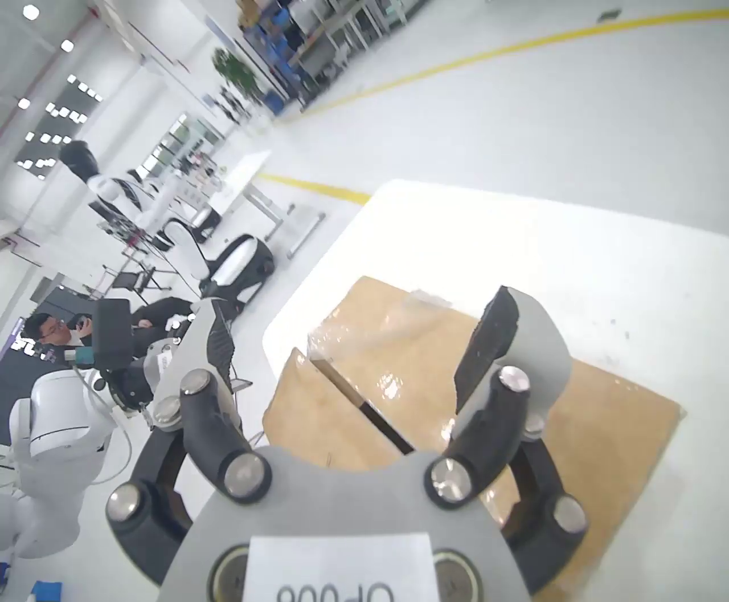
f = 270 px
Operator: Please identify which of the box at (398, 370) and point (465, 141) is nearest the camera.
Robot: box at (398, 370)
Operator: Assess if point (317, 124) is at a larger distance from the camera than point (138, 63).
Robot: No.
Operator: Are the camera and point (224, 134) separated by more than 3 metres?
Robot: Yes.
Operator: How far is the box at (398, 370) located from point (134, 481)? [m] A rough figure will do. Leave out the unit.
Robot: 0.2
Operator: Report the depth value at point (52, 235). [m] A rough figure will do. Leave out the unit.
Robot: 5.1
